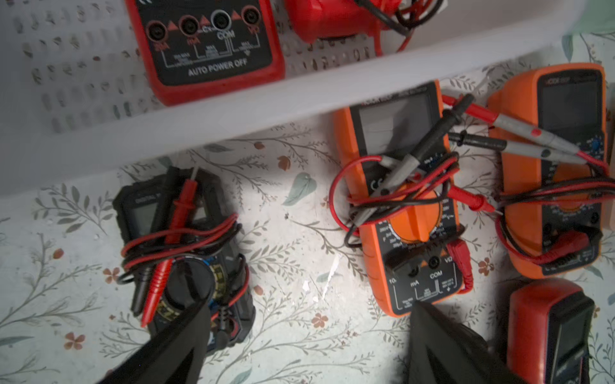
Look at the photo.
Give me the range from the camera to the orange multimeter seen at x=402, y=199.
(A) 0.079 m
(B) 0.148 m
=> (B)
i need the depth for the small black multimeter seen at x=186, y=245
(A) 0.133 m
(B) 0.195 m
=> (A)
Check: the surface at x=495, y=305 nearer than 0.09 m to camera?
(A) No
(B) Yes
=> (A)
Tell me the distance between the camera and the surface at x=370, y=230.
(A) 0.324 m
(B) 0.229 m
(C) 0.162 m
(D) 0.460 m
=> (C)
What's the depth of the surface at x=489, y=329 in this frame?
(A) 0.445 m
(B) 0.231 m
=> (B)
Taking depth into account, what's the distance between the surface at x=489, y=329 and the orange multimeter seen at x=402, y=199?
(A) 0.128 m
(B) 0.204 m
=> (B)
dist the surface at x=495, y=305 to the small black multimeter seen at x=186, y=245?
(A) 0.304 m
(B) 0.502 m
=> (A)
